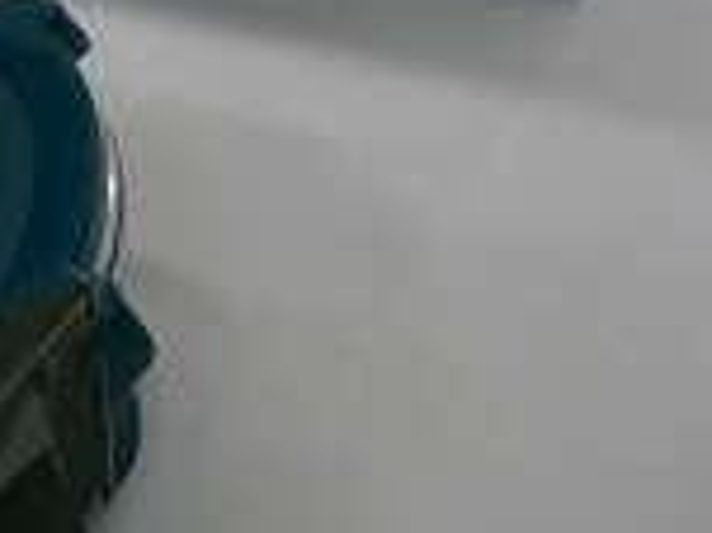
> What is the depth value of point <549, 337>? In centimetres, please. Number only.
21.3
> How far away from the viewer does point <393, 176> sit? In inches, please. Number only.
9.9
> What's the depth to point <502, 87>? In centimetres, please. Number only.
26.4
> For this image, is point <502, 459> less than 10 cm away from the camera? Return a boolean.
False
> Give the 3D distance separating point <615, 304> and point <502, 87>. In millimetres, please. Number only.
74
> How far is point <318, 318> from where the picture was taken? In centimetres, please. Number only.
22.7
